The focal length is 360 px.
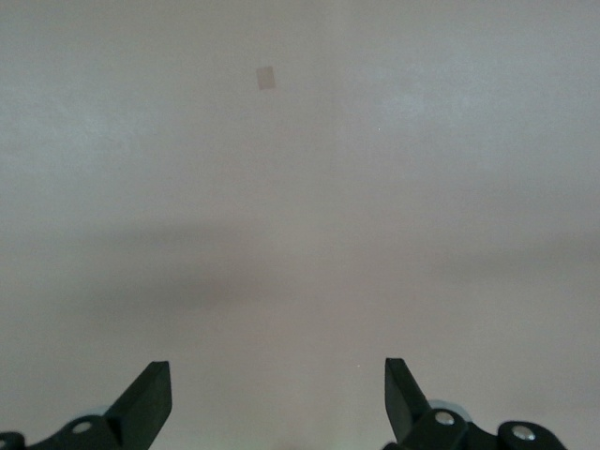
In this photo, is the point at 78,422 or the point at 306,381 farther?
the point at 306,381

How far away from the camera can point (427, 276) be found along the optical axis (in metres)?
0.569

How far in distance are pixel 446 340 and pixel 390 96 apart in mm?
396

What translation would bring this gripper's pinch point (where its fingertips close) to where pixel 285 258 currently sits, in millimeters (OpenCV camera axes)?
(-17, -17, 397)

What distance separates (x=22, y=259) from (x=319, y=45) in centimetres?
55.1

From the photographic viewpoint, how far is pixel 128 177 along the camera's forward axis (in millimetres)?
534

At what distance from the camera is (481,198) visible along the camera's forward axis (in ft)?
1.786

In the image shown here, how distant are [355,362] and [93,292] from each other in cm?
43.7

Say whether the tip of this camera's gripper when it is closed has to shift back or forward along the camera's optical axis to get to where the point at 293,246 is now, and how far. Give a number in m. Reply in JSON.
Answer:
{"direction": "forward", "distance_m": 0.394}

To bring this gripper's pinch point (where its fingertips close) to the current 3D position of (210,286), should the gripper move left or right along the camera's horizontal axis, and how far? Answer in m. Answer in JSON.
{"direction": "left", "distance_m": 0.135}

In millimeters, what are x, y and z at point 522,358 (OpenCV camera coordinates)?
(366, 216, 600)

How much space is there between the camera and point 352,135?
0.524 m

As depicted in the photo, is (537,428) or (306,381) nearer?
(537,428)

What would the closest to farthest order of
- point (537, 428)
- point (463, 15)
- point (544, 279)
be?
point (537, 428) < point (463, 15) < point (544, 279)

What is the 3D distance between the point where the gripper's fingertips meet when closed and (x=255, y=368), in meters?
0.473

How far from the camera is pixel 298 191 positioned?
0.540 metres

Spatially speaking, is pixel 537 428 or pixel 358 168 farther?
pixel 358 168

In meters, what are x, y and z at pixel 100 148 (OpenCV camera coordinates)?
(-0.294, -0.117, 0.525)

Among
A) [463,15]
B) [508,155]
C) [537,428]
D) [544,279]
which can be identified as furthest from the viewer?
[544,279]

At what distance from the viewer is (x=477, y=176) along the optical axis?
0.538m

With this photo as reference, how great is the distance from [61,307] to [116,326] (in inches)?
3.60

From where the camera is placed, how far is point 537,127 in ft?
1.718

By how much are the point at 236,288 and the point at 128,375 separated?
24.2 cm

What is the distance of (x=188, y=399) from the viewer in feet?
2.008

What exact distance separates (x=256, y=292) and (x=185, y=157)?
0.759 ft

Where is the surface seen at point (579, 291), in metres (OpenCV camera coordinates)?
(0.443, 0.099, 0.576)

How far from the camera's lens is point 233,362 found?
1.962 feet
